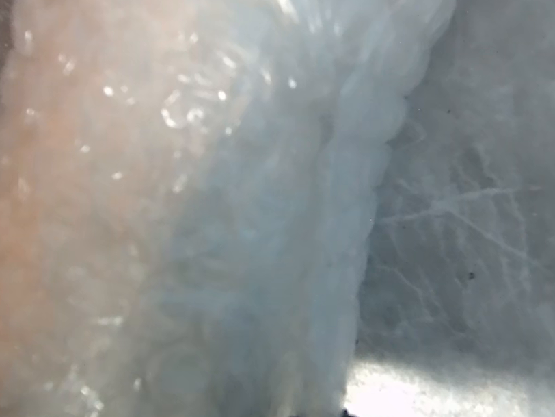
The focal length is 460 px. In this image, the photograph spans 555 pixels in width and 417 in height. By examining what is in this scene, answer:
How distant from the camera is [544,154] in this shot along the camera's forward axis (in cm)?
10.2

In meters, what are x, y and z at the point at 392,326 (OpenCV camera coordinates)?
(0.031, 0.029, 0.121)

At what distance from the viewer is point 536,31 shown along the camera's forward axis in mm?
98

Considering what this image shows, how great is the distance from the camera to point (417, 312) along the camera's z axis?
4.66 inches

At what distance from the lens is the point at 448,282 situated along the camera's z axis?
4.50 inches

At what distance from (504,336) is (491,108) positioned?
0.174 ft

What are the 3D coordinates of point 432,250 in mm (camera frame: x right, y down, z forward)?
(40, 10, 115)

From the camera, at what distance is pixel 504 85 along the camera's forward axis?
4.02 inches

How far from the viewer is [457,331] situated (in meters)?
0.116

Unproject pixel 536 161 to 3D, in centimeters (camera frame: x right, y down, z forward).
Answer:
(6.2, -1.1, 10.3)

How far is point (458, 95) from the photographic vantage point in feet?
0.348

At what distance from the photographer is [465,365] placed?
0.116 meters

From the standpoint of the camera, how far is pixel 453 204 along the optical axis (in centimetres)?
11.1

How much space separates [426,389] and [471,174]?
0.055 metres
